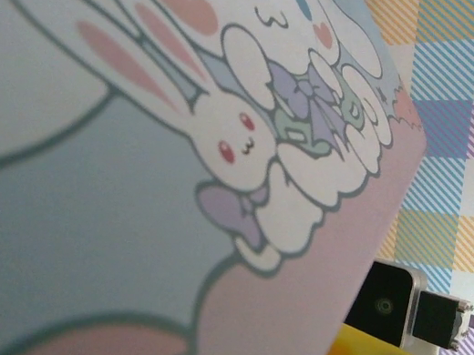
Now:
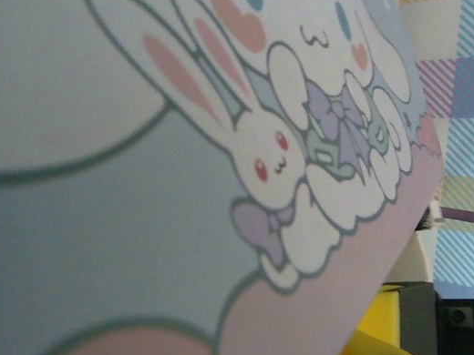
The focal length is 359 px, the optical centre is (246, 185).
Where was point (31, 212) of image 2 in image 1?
out of view
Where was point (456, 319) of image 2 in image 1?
out of view
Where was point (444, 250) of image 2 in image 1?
hidden
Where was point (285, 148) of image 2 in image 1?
moved
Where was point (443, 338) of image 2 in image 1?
out of view
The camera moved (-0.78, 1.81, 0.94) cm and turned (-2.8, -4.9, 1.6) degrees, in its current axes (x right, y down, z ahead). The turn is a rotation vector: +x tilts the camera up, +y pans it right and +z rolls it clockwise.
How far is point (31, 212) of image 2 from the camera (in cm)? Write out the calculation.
In image 1: out of view, so can't triangulate
Estimated depth ≈ 3.1 cm
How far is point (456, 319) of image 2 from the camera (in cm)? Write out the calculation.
In image 1: out of view, so can't triangulate
Estimated depth ≈ 16.0 cm
